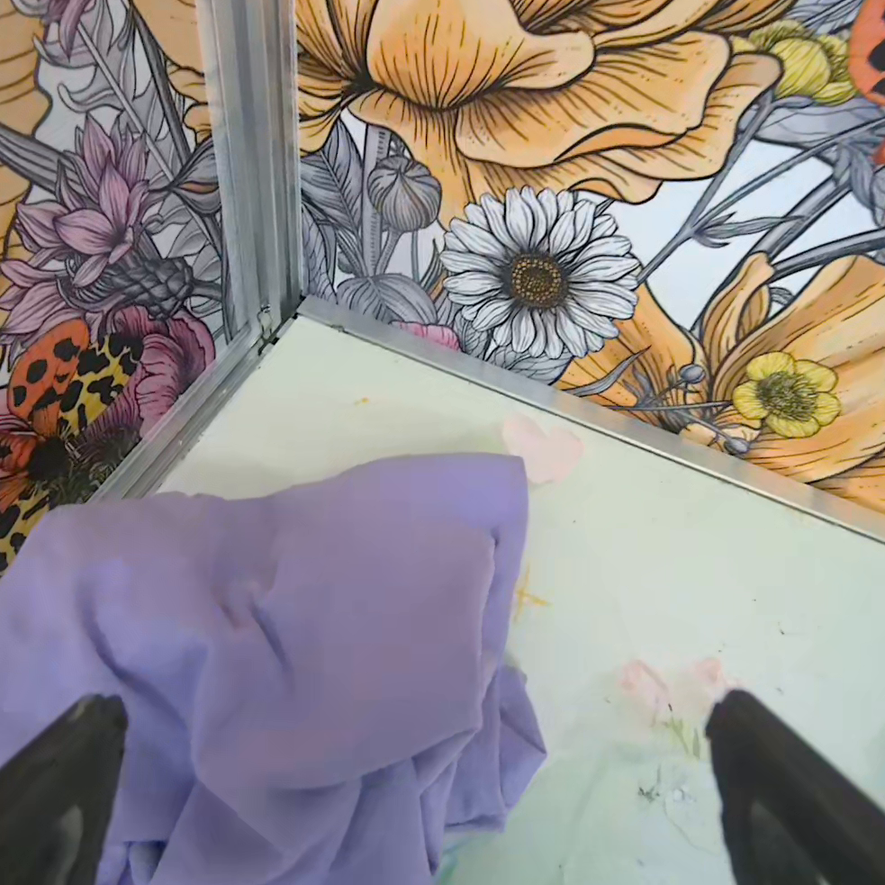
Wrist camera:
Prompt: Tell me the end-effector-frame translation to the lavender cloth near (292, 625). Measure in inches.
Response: 1.4 inches to the left, 2.1 inches down, 2.9 inches forward

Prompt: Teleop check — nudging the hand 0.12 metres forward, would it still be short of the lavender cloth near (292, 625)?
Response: no

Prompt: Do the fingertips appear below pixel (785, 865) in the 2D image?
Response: no

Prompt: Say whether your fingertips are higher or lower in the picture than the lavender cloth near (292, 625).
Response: lower

